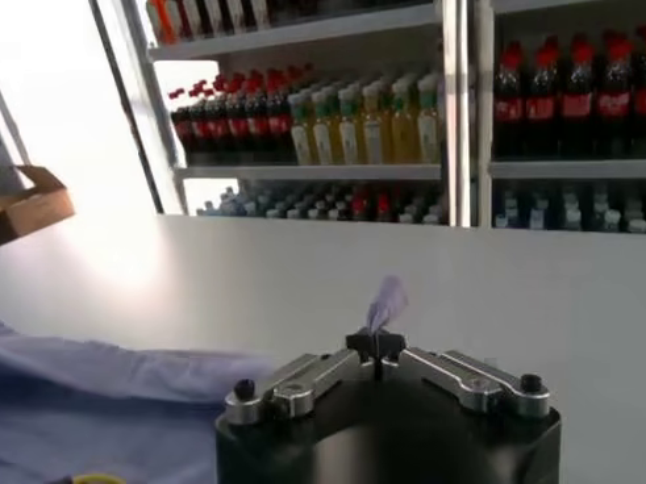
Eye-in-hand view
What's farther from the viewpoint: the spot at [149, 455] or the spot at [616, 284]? The spot at [616, 284].
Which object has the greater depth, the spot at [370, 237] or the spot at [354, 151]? Looks like the spot at [354, 151].
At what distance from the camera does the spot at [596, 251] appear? Looks like 455 millimetres.
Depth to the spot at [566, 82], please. Maybe 897 millimetres.
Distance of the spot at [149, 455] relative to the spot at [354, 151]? About 958 millimetres apart.
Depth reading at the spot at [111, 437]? Approximately 342 millimetres.
